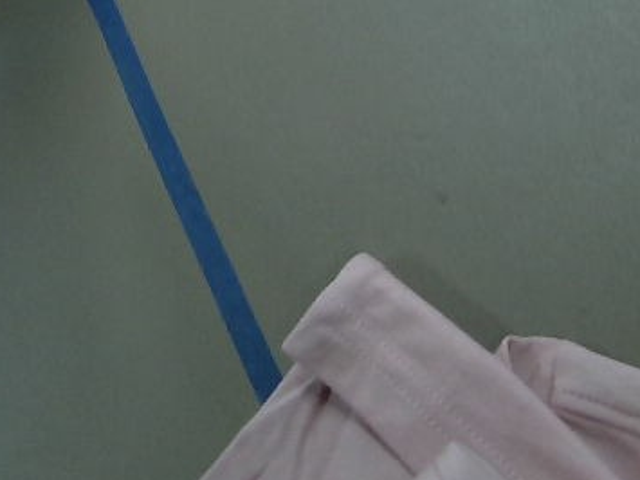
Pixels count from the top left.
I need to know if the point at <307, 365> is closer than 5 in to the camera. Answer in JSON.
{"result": false}
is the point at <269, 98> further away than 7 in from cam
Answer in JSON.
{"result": true}
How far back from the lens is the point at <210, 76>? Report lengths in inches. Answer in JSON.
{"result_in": 11.4}
